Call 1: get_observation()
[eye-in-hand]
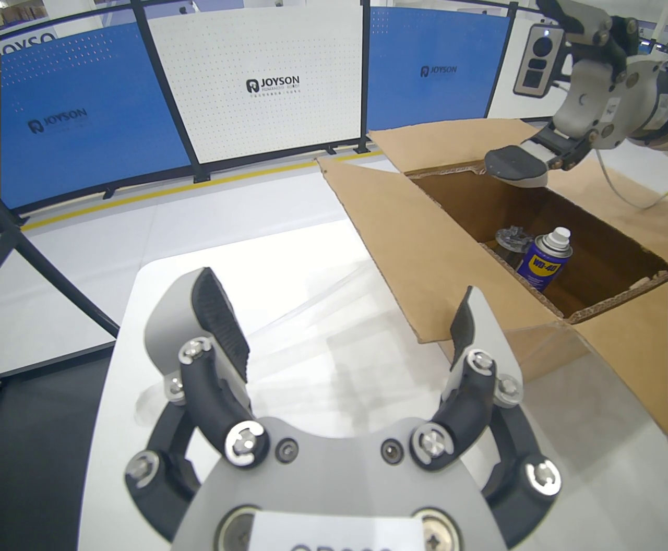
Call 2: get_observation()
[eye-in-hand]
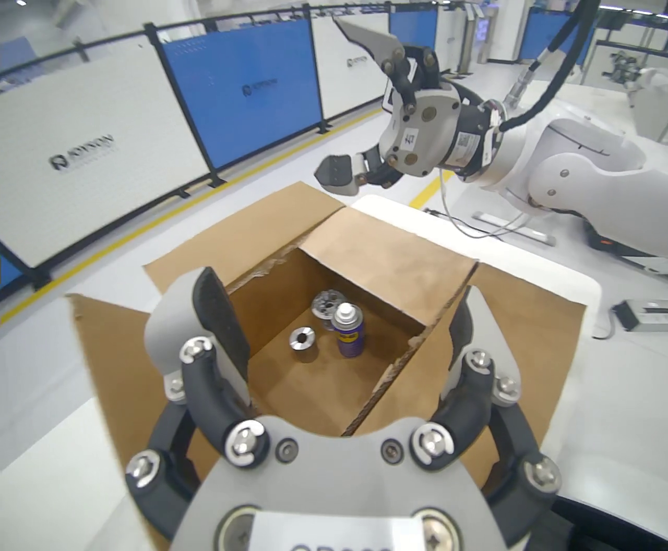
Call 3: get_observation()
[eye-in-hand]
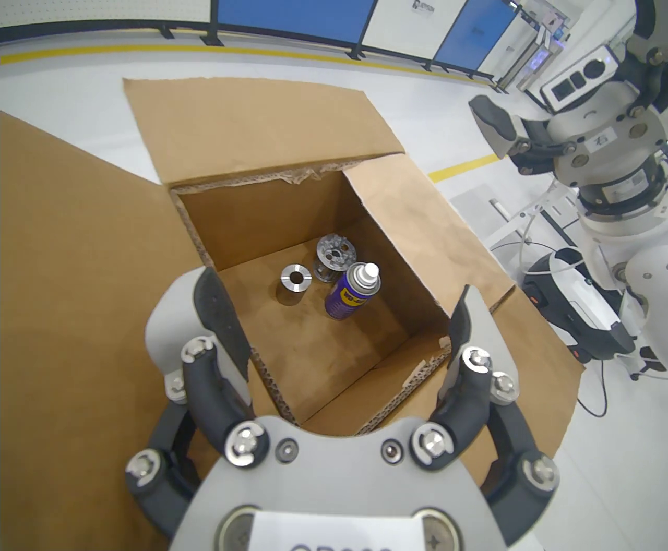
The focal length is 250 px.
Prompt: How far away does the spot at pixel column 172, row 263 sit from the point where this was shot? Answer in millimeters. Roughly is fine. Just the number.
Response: 167

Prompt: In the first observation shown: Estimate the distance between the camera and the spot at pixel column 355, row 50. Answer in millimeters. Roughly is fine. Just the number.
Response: 1889

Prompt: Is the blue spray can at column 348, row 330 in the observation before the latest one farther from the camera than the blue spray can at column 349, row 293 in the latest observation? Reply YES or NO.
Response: YES

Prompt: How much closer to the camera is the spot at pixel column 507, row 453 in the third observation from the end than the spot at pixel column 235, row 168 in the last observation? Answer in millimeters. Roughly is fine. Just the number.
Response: 153

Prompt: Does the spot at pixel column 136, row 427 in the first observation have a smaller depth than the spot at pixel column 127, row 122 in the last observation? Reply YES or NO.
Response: YES

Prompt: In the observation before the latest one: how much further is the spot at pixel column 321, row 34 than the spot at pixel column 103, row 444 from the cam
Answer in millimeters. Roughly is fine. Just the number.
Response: 2104

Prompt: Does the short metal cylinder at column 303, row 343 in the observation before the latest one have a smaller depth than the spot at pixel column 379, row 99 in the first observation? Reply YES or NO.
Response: YES

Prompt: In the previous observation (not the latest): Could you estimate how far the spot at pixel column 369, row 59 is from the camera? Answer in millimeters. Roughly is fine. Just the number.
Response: 3120

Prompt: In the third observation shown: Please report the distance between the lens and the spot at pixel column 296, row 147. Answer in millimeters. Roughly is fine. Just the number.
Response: 264

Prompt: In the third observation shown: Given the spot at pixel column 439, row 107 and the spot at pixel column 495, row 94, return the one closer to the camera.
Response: spot at pixel column 439, row 107

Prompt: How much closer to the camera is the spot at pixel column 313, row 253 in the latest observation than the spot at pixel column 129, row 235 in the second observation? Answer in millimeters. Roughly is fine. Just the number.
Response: 1492

